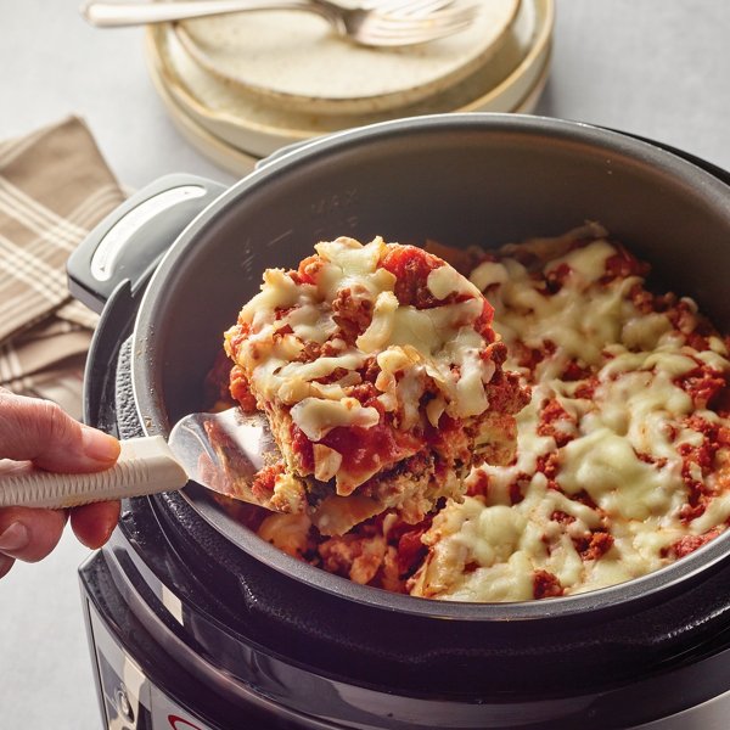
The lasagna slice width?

about 8.9 centimetres

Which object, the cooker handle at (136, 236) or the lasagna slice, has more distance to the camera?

the cooker handle

